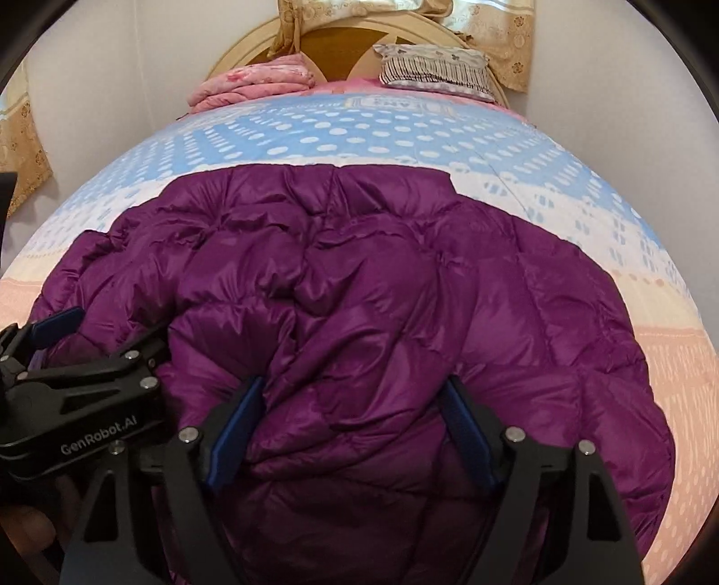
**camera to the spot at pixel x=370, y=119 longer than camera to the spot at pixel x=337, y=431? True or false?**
true

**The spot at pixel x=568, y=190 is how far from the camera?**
310 mm

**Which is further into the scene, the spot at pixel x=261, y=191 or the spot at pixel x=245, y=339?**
the spot at pixel x=261, y=191

